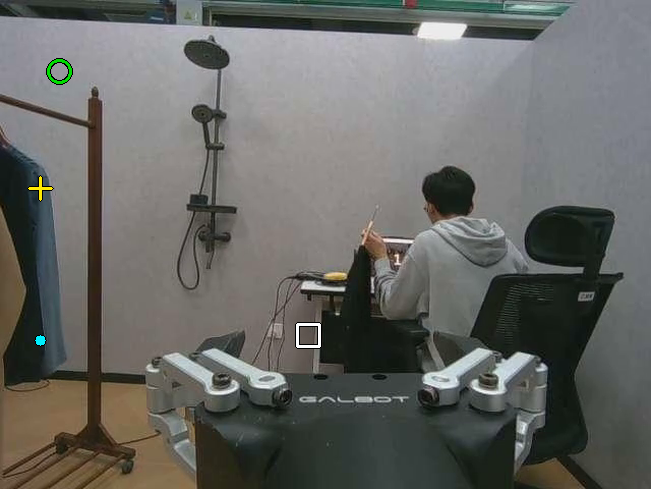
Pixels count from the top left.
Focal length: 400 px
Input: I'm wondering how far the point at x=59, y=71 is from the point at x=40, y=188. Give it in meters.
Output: 1.68
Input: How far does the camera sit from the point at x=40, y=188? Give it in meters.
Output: 1.08
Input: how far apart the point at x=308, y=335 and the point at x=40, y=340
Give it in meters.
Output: 1.46
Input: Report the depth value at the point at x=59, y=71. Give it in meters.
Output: 2.30
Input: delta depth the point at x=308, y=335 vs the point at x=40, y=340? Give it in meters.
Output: 1.27
